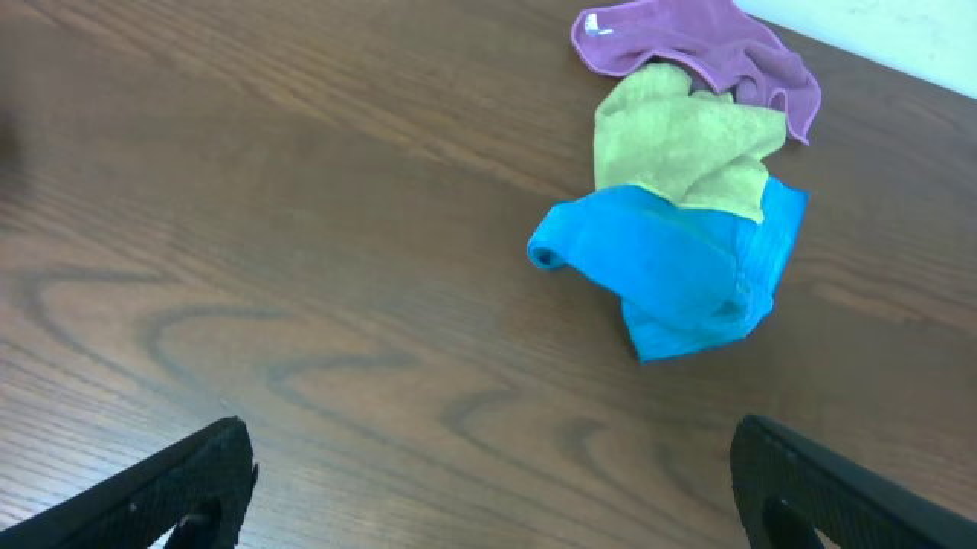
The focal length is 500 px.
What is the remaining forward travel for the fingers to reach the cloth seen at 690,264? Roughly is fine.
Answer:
12 in
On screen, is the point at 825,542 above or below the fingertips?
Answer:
below
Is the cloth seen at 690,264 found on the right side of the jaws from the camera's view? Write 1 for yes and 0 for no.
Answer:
1
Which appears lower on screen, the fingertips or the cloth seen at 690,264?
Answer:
the fingertips
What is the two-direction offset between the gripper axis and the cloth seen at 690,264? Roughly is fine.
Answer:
right: 7 in, down: 4 in
